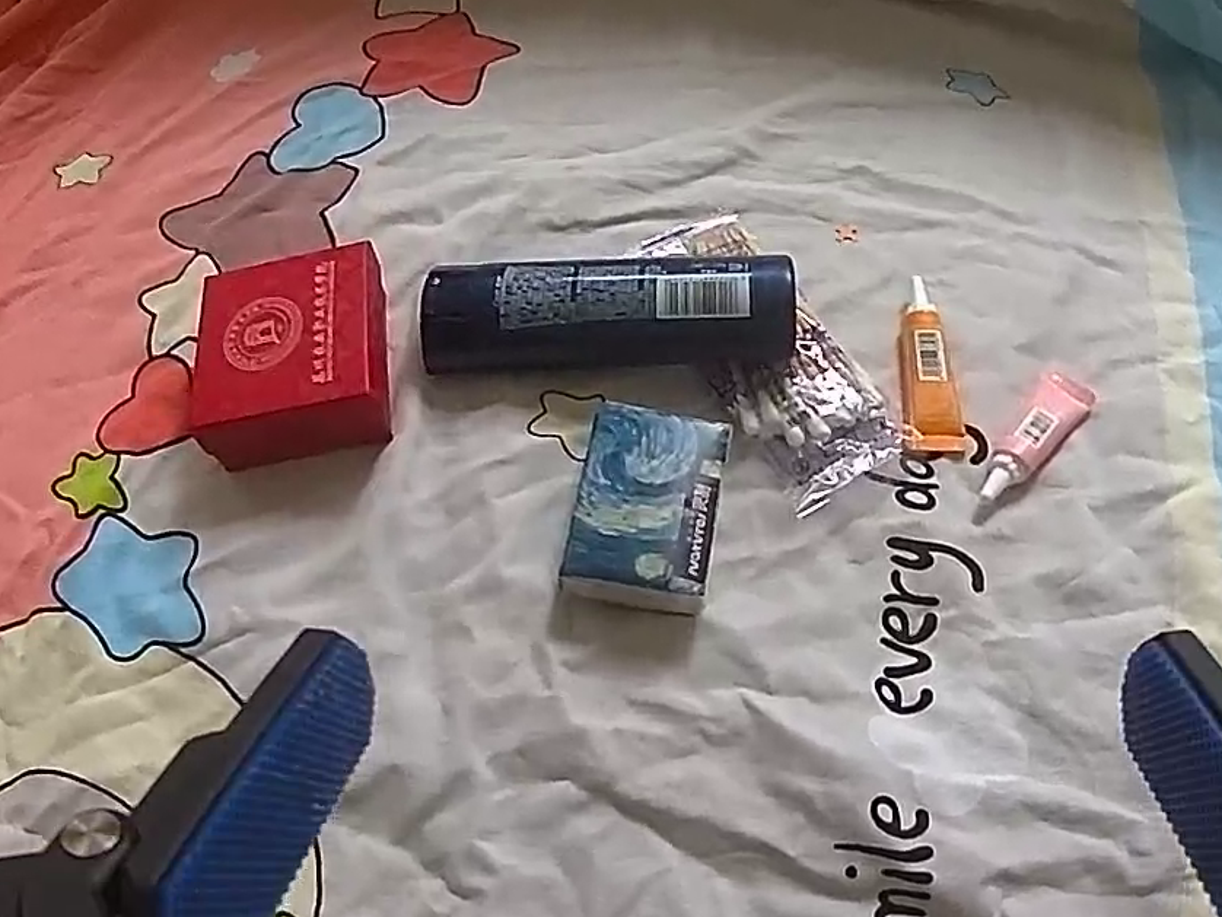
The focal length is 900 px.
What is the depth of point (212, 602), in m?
0.261
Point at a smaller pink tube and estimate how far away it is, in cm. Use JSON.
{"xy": [1053, 411], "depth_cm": 34.0}
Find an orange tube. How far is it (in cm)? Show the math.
Position in the image: (925, 359)
Endpoints: (907, 304), (940, 454)
Span in the image = sqrt((940 - 907)^2 + (454 - 304)^2) = 154 px
Physical span: about 6.1 cm
Distance from the camera = focal length * physical span / span in the image = 900 * 6.1 / 154 = 35.6 cm
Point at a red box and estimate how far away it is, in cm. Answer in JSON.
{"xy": [292, 333], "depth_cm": 28.3}
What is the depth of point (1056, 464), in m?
0.329
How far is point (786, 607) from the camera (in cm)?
28.7
